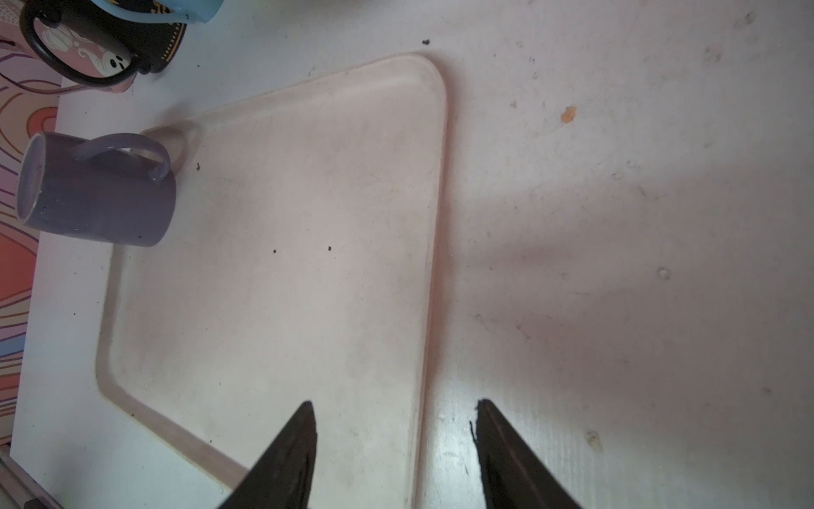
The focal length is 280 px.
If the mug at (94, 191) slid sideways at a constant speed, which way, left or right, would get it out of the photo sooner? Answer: left
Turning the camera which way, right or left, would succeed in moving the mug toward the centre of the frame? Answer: left
